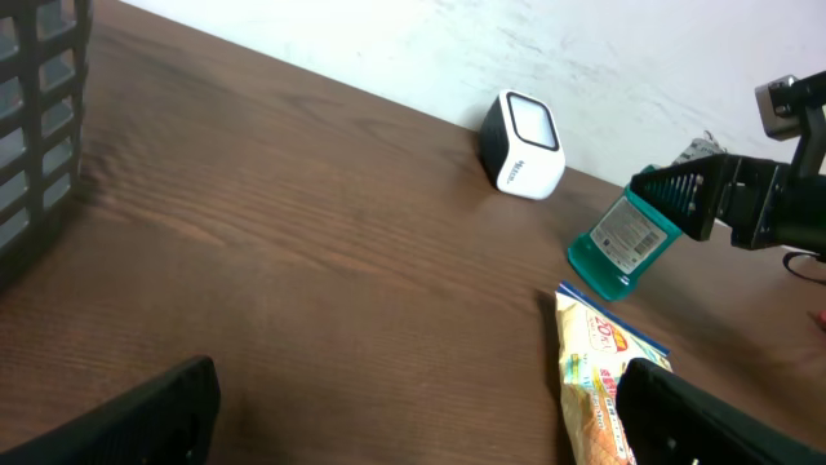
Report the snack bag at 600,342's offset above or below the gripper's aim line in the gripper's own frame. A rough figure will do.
Down 144 millimeters
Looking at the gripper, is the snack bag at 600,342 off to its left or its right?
Right
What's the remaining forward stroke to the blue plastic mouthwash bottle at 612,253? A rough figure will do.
299 millimeters
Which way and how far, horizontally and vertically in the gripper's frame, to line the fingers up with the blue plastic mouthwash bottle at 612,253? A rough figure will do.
Right 199 millimeters / down 131 millimeters
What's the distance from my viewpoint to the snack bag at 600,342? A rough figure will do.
321 millimeters
